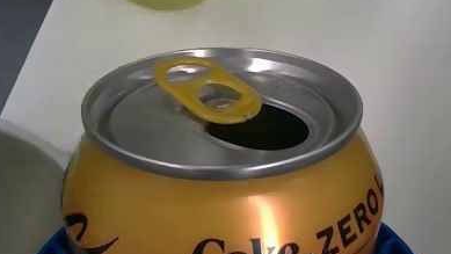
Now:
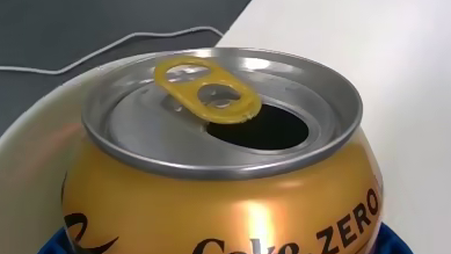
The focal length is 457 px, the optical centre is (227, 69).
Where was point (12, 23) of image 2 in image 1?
out of view
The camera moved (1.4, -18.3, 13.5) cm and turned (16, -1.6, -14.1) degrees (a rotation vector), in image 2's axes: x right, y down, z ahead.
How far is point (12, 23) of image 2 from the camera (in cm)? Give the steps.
Match in image 1: out of view, so can't triangulate
Estimated depth ≈ 131.6 cm
